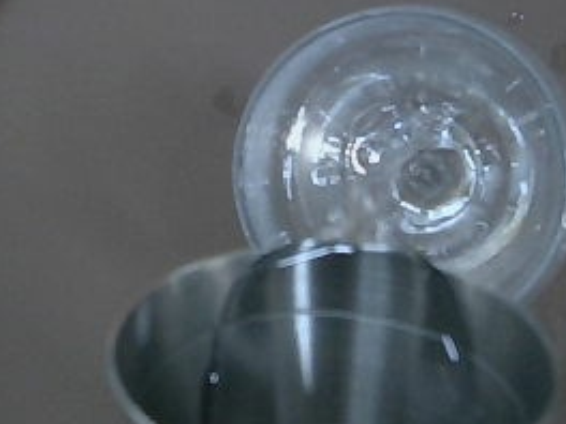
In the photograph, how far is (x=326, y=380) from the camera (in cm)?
22.4

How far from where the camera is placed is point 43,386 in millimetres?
415

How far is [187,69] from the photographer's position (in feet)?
1.30

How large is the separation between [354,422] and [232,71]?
20.1 cm

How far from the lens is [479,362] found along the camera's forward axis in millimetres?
216

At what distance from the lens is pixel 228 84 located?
0.39 m

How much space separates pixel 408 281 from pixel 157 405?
61mm

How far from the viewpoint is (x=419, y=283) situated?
0.22m

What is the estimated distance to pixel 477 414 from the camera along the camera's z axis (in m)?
0.21

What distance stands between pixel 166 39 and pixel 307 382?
21.0 cm

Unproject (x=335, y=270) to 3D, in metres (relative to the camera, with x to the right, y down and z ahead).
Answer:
(0.012, 0.013, 0.225)

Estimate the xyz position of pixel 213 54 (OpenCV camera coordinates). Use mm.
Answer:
(-28, -63, 393)

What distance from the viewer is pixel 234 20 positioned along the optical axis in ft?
1.28

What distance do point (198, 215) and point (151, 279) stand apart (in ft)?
0.11

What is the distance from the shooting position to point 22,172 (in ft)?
1.35

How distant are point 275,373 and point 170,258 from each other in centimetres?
18.3

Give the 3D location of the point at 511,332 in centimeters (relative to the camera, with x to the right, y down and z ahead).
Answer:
(4.7, 2.5, 21.4)
